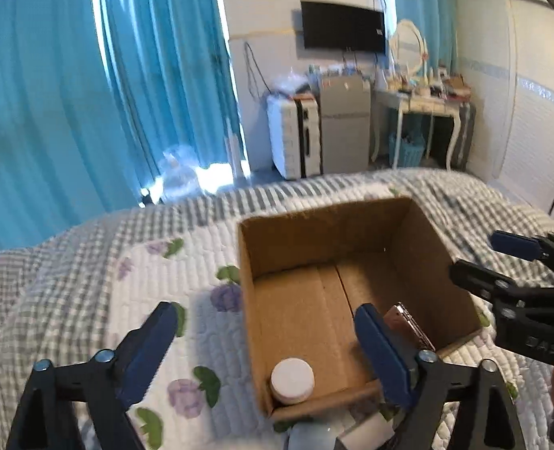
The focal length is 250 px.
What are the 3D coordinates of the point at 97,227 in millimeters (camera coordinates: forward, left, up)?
(407, 362, 0)

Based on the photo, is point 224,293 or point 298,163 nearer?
point 224,293

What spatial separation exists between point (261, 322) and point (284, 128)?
4.872ft

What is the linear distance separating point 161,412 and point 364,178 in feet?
1.763

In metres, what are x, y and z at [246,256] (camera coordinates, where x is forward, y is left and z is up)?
(0.265, 0.033, -0.034)

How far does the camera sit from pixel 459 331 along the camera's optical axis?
0.200 meters

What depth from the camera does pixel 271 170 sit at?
2.131m

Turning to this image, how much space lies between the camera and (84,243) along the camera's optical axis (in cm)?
36.8

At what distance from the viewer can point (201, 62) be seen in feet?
5.165

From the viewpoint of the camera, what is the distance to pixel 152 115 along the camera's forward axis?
66.68 inches

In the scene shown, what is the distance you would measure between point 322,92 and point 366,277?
150.7 centimetres

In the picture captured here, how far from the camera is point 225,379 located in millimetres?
235

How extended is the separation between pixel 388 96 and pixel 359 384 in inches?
78.59

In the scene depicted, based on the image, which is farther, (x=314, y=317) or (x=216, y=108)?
(x=216, y=108)

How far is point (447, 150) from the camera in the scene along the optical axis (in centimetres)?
188.1

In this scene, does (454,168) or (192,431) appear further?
(454,168)

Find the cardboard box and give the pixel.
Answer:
(355, 220)

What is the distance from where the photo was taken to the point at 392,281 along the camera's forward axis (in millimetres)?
318
